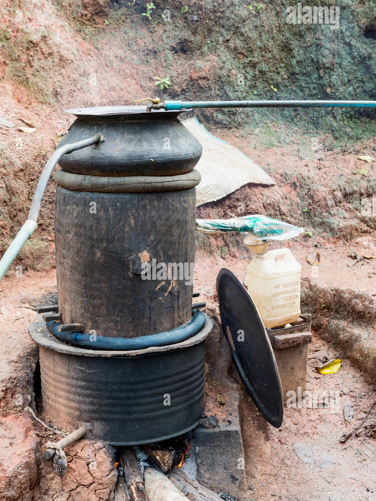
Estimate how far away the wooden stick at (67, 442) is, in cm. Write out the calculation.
Endpoints: (42, 455), (88, 425)
True size ≈ 34.9 cm
Size in the image = √((88 − 42)² + (455 − 425)²) = 55 px
Focal length ≈ 550 px
Distance from the camera = focal length × true size ÷ size in the image = 550 × 34.9 ÷ 55 = 349.0 cm
